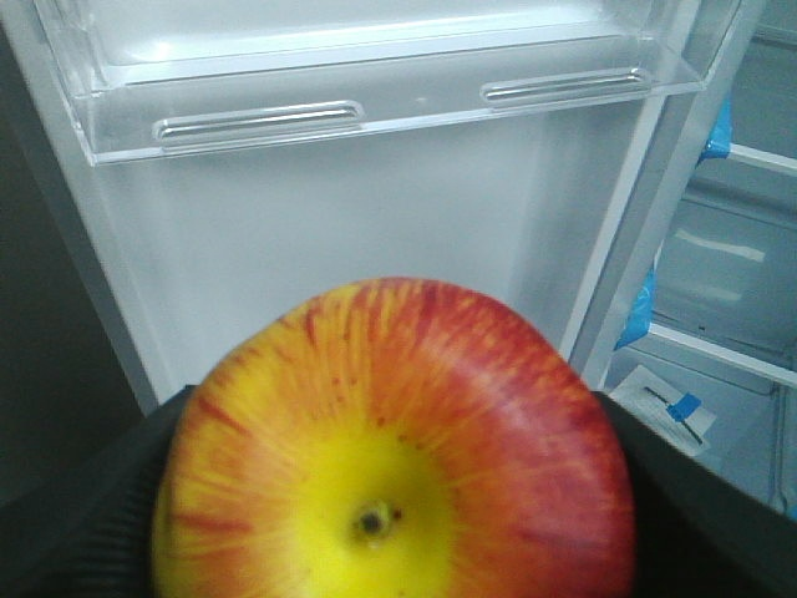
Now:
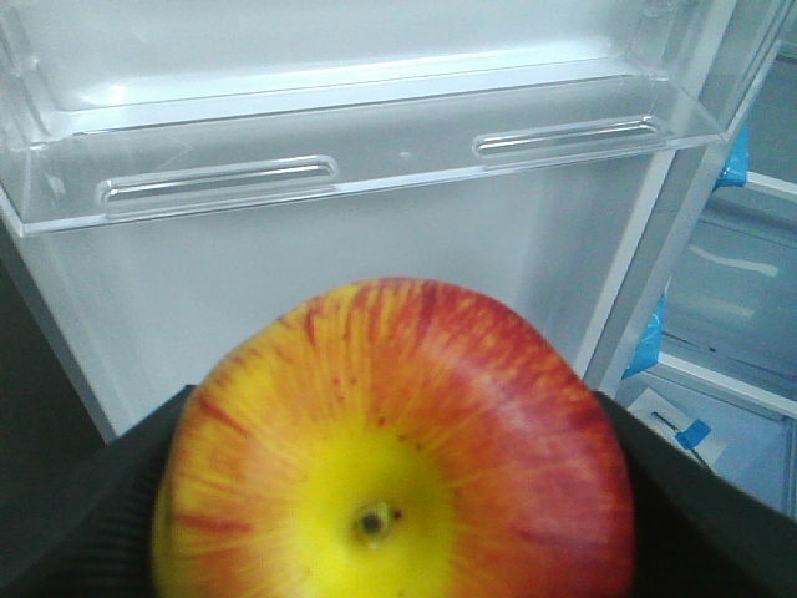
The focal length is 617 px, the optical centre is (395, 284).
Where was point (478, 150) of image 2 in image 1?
[486, 96]
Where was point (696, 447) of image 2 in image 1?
[687, 419]
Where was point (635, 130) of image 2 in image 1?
[625, 80]
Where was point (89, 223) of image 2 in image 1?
[147, 155]
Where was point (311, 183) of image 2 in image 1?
[340, 123]
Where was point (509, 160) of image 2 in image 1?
[515, 104]
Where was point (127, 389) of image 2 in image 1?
[162, 333]
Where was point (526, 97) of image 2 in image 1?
[527, 52]
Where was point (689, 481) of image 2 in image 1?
on the gripper
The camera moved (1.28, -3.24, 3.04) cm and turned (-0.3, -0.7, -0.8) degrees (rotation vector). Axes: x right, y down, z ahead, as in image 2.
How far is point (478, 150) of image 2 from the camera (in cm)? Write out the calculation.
Same point in image 1: (486, 96)
Lens distortion: small
Without the rotation = (486, 96) rotated by (0.3, 0.7, 0.8) degrees = (497, 93)
Shift in y = 93 - 150 = -57 px
Pixels from centre = 93 - 284 = -191 px
Depth = (focal length * move down - pixels from centre * move ahead) / shift = (617 * (-3.24) - (-191) * 3.04) / (-57) = (-1999.08 - (-580.64)) / (-57) = -1418.44 / (-57) = 24.9 cm
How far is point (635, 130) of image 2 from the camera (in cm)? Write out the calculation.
Same point in image 1: (625, 80)
Lens distortion: small
Without the rotation = (625, 80) rotated by (0.3, 0.7, 0.8) degrees = (637, 79)
Shift in y = 79 - 130 = -51 px
Pixels from centre = 79 - 284 = -205 px
Depth = (focal length * move down - pixels from centre * move ahead) / shift = (617 * (-3.24) - (-205) * 3.04) / (-51) = (-1999.08 - (-623.2)) / (-51) = -1375.88 / (-51) = 27.0 cm
